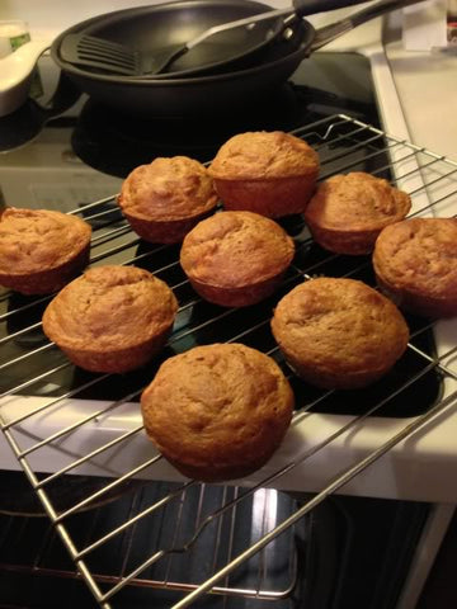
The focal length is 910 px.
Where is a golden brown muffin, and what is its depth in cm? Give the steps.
Position in the image: (217, 411)
Endpoints: (145, 425), (292, 395)
Size in pixels = sqrt((292 - 145)**2 + (425 - 395)**2) = 150 px
True size ~ 7.3 cm
Depth = focal length * true size / size in pixels = 910 * 7.3 / 150 = 44.3 cm
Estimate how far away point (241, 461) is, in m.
0.43
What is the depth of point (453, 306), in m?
0.49
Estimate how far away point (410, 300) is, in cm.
50.4
